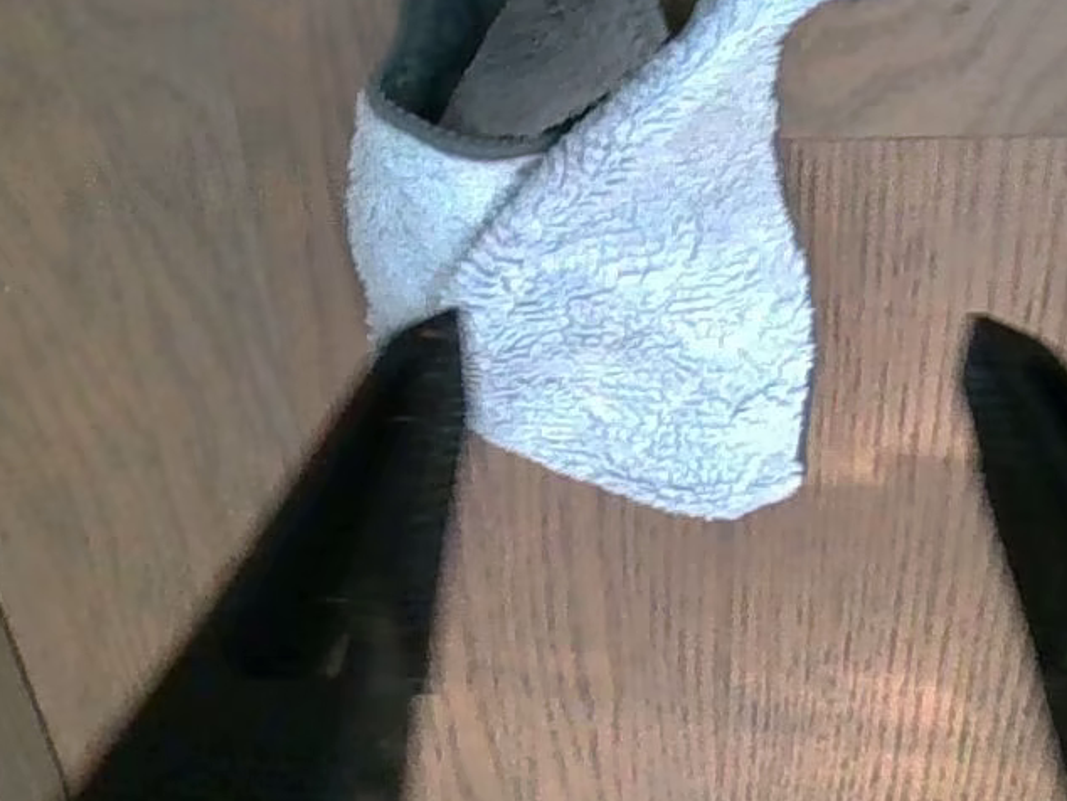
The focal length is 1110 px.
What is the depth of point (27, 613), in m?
0.365
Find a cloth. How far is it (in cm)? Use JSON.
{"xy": [566, 209], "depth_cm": 23.4}
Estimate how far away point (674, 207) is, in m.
0.246
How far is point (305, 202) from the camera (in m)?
0.294
